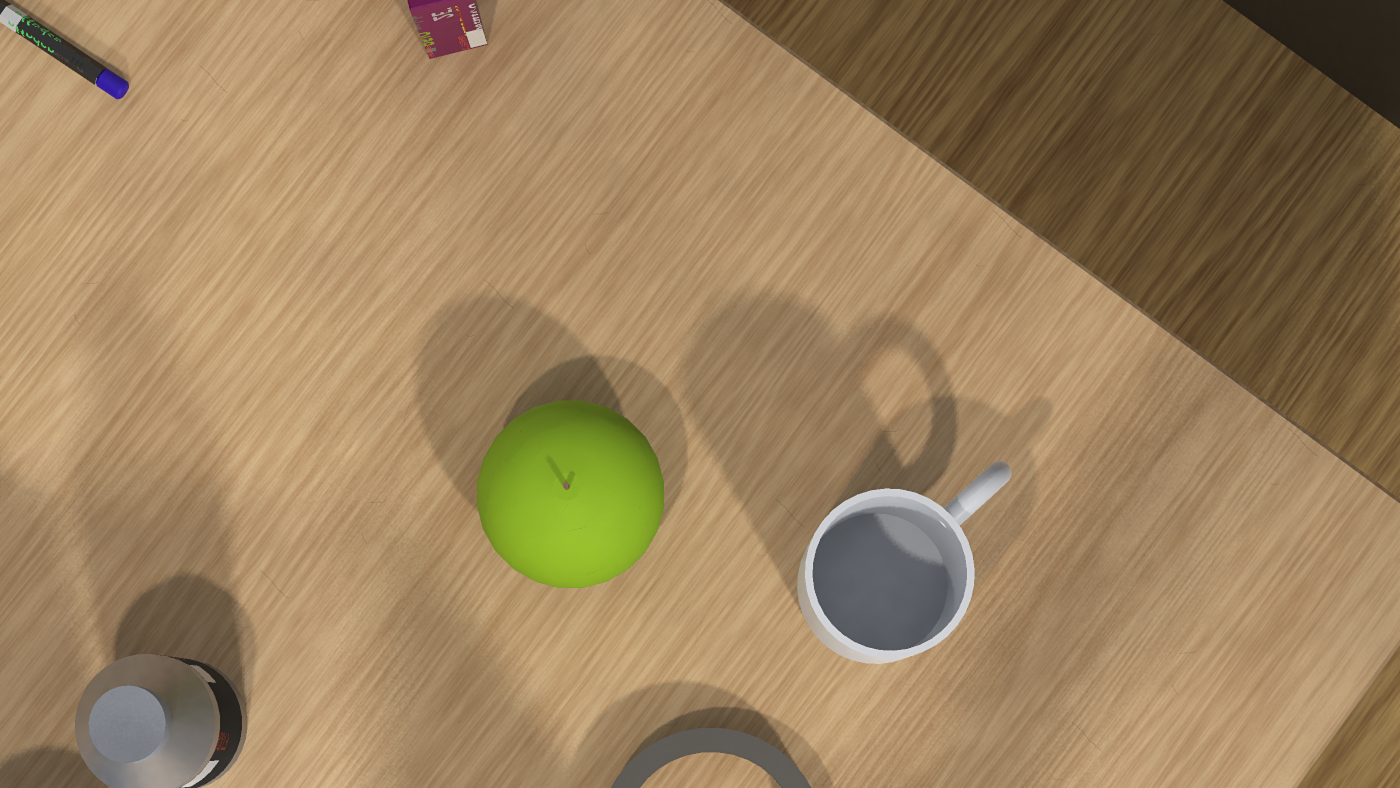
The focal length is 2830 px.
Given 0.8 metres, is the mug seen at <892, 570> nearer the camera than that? no
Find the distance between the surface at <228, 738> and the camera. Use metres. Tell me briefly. The depth of the surface at <228, 738> is 1.17 metres.
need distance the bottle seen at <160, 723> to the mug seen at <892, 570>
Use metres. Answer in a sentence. The vector from the bottle seen at <160, 723> to the mug seen at <892, 570> has a length of 0.32 metres.
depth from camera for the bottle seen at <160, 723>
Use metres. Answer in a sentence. The distance from the camera to the bottle seen at <160, 723> is 1.10 metres.
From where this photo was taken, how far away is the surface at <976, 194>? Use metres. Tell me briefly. The surface at <976, 194> is at a depth of 1.25 metres.
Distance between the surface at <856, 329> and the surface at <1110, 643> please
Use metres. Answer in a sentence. Taking depth into account, the surface at <856, 329> and the surface at <1110, 643> are 0.18 metres apart.
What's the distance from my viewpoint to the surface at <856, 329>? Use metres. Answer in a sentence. Relative to the camera, the surface at <856, 329> sits at a depth of 1.24 metres.
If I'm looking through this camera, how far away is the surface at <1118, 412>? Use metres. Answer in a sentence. The z-distance from the camera to the surface at <1118, 412> is 1.24 metres.
